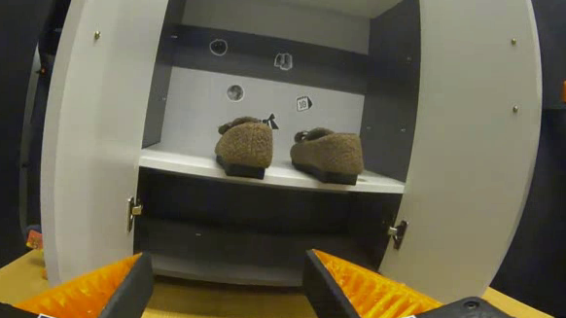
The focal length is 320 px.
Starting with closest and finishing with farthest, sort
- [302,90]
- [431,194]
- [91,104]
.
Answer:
[91,104]
[431,194]
[302,90]

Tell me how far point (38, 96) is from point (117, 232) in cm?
83.2

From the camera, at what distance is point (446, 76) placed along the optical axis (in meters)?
0.433

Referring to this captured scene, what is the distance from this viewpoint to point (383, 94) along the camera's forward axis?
63.8 cm

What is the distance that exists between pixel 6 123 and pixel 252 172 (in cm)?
86.2

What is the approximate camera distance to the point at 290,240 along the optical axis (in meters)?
0.706

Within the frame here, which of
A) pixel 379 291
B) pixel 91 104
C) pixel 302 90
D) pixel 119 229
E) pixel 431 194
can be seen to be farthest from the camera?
pixel 302 90

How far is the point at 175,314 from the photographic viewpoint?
48.4 cm

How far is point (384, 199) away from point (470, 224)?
0.810 ft

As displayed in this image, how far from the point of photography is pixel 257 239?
2.238 feet

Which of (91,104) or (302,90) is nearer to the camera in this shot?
(91,104)

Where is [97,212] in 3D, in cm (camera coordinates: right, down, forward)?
(-18.4, 6.7, 27.1)

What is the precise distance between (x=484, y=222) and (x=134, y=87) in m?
0.482

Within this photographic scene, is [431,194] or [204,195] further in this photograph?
[204,195]

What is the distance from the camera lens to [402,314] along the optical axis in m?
0.096

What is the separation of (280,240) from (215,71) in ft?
1.518

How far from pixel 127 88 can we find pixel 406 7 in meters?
0.554

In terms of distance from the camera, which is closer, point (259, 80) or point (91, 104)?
point (91, 104)

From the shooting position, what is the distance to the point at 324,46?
685 millimetres

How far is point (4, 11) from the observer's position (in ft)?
1.779

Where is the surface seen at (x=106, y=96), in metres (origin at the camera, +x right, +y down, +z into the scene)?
(-0.165, -0.063, 0.252)

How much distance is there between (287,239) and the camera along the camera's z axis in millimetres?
708

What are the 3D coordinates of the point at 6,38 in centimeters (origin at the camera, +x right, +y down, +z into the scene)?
(-83.0, -39.0, 59.1)
